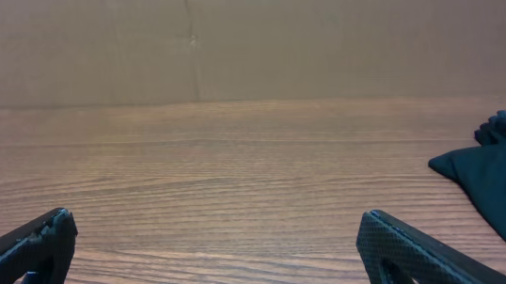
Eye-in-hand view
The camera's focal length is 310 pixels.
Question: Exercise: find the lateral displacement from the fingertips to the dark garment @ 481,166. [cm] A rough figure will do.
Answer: Lining my fingers up with the dark garment @ 481,166 takes a sideways move of 31 centimetres to the right.

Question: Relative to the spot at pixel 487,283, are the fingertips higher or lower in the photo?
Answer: In the photo, the fingertips appear higher than the spot at pixel 487,283.

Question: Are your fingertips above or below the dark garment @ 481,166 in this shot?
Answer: The fingertips appear below the dark garment @ 481,166 in the shot.

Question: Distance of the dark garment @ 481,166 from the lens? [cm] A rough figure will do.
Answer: The distance from the camera to the dark garment @ 481,166 comes out to 36 centimetres.

